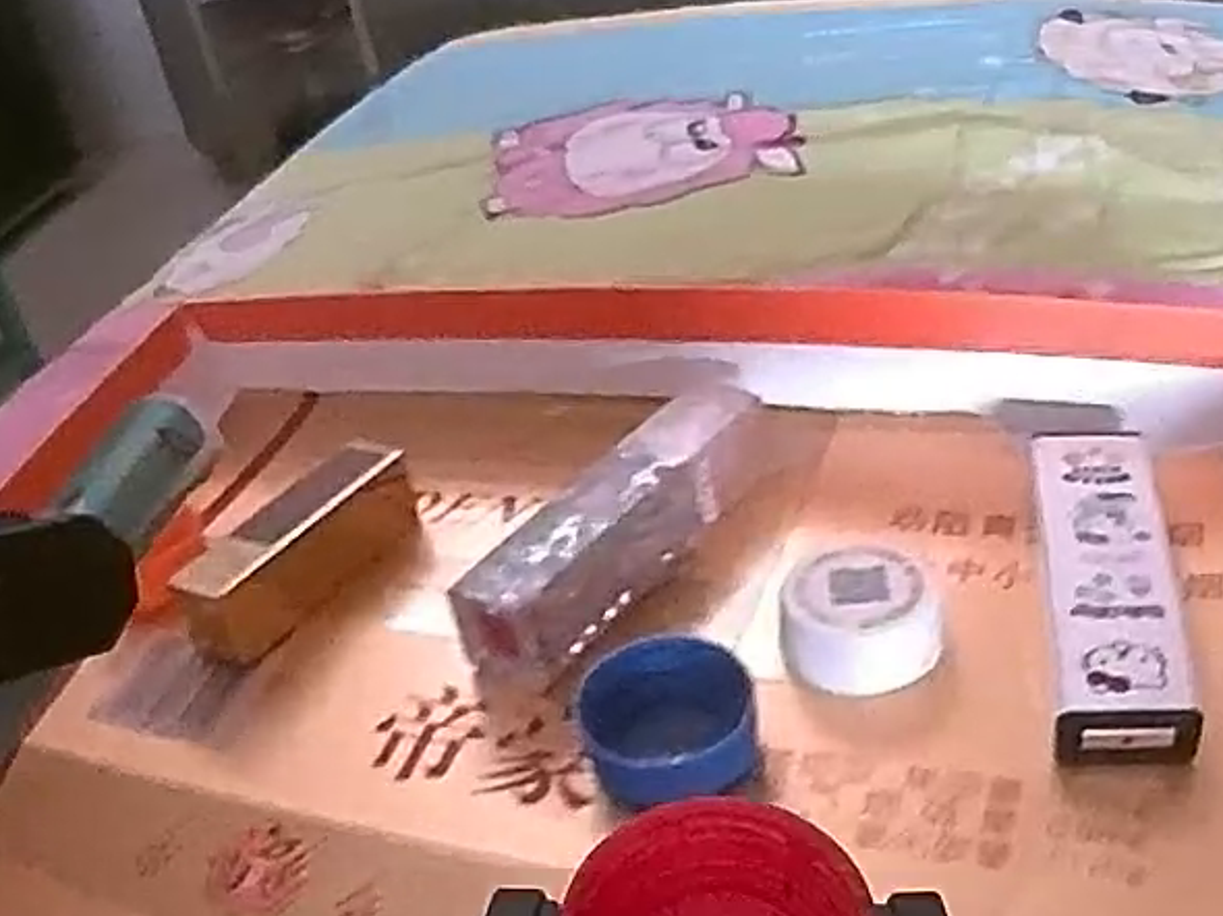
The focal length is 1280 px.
- After a horizontal flip of the image, would the white cap seen at x=859, y=612 sit on the right side of the blue cap seen at x=664, y=707?
- no
- After a horizontal flip of this frame, like a selfie preview, where would the white cap seen at x=859, y=612 appear: left or right?
- left
